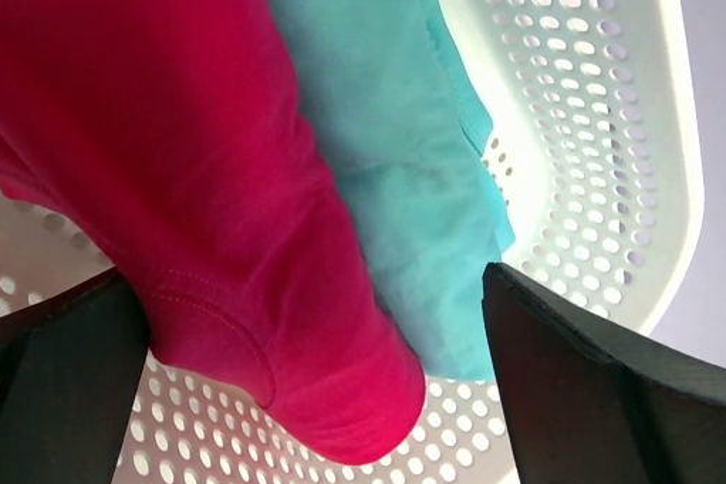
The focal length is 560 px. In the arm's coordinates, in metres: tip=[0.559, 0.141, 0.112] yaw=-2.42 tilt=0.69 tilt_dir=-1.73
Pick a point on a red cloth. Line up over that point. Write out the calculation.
Red cloth: pixel (97, 46)
Spot straight below the gripper: (283, 235)
Offset right in the picture ≈ -0.043 m
Offset up in the picture ≈ 0.062 m
Picture right, in the arm's axes = (cos(yaw), sin(yaw)) = (cos(-2.42), sin(-2.42)) = (-0.751, -0.661)
Picture up, in the arm's axes = (-sin(yaw), cos(yaw)) = (0.661, -0.751)
Move = offset right * picture right + offset up * picture up = -0.043 * (-0.751, -0.661) + 0.062 * (0.661, -0.751) = (0.073, -0.018) m
New position = tip + move = (0.559, 0.141) + (0.073, -0.018) = (0.632, 0.123) m
Distance to move = sqrt(0.073^2 + (-0.018)^2) = 0.075 m
Lined up to begin with (within 0.02 m)? 0.075 >= 0.02, so no
